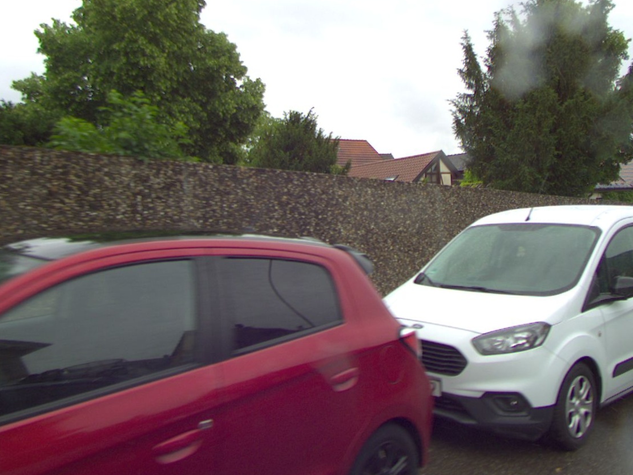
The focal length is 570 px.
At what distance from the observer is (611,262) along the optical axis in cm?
450

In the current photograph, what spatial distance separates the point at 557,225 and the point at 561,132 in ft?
37.8

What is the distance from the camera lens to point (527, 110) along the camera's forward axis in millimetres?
15553

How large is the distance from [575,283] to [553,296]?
0.29 meters

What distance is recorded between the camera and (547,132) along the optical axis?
15.0 m

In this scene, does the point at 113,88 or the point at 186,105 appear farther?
the point at 186,105

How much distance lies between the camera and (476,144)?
1668 cm

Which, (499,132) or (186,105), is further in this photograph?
(186,105)

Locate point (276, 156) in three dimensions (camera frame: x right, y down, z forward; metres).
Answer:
(-2.23, -4.30, 31.02)

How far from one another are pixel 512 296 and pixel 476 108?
1384 cm

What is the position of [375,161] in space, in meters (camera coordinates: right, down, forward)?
(4.22, -5.23, 40.88)

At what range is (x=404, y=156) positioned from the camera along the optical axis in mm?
38559

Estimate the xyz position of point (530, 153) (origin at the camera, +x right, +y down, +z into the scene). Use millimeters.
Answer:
(5699, -2175, 15390)

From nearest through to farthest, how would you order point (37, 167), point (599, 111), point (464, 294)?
1. point (464, 294)
2. point (37, 167)
3. point (599, 111)

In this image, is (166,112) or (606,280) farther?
(166,112)

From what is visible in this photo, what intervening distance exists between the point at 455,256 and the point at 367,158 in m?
42.4

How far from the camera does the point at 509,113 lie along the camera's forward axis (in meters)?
16.8

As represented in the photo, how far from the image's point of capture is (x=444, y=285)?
15.7ft

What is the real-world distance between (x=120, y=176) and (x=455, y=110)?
41.2 ft

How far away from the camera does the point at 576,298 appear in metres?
4.16

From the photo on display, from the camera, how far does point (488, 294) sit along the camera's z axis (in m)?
4.35

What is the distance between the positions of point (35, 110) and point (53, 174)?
12797mm

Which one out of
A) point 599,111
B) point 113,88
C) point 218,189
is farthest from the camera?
point 599,111
